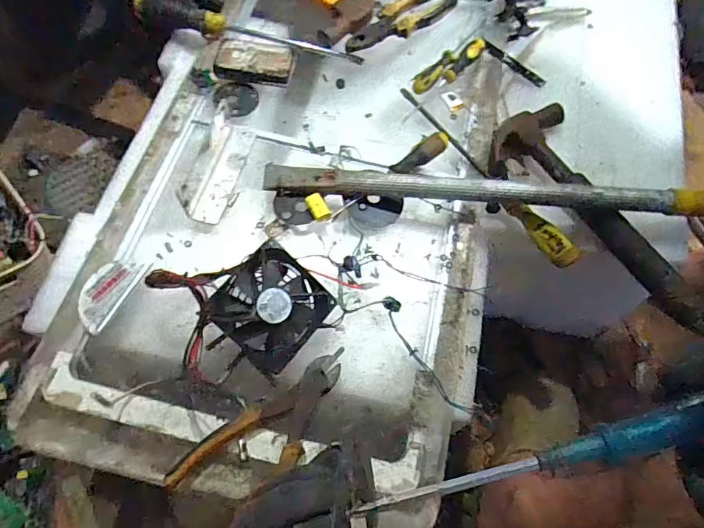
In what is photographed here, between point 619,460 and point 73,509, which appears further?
point 73,509

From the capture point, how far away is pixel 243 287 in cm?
43.2

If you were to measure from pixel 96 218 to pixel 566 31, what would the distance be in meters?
0.677

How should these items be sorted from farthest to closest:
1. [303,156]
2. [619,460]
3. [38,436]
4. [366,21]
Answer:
[366,21] > [303,156] > [619,460] > [38,436]

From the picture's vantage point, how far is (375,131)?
579 mm

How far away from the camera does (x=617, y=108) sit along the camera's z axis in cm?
58.7

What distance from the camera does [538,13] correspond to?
0.669 meters

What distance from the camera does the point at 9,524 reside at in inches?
25.13

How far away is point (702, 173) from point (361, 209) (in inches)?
37.01

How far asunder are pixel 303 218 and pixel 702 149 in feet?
3.324

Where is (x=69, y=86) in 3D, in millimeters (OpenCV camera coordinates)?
(-601, -379, 970)

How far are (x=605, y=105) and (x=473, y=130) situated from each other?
176 millimetres

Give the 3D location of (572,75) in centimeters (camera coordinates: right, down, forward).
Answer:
(29.9, -25.6, 61.8)

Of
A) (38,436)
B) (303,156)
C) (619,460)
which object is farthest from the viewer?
(303,156)

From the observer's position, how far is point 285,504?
24.2cm

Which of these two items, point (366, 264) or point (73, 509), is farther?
point (73, 509)

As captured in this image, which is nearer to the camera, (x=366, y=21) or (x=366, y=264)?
(x=366, y=264)

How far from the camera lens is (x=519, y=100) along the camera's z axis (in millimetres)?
612

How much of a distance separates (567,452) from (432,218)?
0.303m

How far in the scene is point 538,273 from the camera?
753 millimetres

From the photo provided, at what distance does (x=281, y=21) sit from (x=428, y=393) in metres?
0.554

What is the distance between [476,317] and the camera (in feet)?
1.623

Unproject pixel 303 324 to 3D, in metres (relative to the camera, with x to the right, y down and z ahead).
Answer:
(-0.048, 0.061, 0.457)
